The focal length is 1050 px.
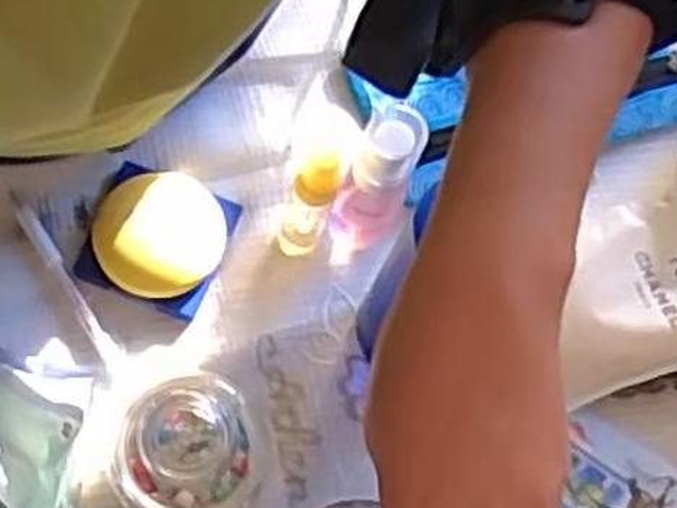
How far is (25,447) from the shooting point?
0.574m

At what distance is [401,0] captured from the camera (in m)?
0.404

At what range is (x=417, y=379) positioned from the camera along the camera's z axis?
0.355 meters

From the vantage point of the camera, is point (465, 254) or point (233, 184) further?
point (233, 184)

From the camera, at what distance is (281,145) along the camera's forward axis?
2.215 ft

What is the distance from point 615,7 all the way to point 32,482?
0.387 metres

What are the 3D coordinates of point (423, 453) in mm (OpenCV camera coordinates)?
(27, 66, 353)

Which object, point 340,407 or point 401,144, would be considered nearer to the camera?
point 401,144

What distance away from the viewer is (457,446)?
350 mm

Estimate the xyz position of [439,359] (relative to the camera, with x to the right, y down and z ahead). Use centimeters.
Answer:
(3.2, 3.5, 35.1)

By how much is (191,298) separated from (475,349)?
1.003 feet

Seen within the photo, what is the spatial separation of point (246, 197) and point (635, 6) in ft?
1.037

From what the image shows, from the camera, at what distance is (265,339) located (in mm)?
625

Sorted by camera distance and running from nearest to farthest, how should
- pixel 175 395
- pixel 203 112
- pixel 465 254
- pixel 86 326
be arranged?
pixel 465 254 → pixel 175 395 → pixel 86 326 → pixel 203 112

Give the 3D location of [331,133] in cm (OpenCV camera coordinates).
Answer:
(-0.6, -7.7, 68.4)

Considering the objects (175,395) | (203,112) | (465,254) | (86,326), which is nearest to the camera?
(465,254)

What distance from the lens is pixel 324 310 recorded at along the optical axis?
64.4 cm

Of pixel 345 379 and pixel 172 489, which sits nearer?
pixel 172 489

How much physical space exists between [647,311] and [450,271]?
1.049 feet

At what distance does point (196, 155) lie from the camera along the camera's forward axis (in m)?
0.662

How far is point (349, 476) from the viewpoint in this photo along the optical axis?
608 millimetres

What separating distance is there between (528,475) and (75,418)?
0.292 metres

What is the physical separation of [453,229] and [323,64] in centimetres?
36.3
